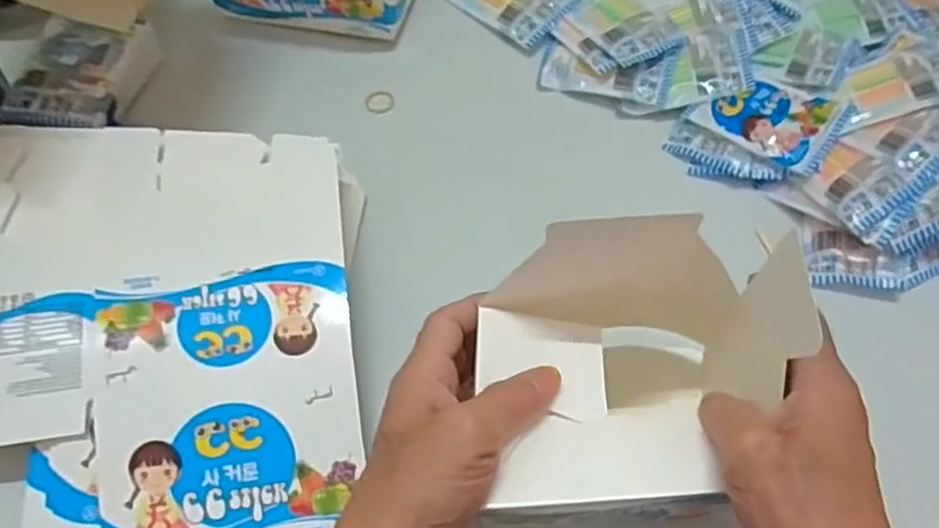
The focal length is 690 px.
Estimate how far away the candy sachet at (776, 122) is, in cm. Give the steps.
Endpoints: (694, 105), (815, 171)
True span ≈ 9.7 cm
Span in pixels = sqrt((815 - 694)^2 + (171 - 105)^2) = 138 px
Depth = focal length * true span / span in pixels = 690 * 9.7 / 138 = 48.5 cm
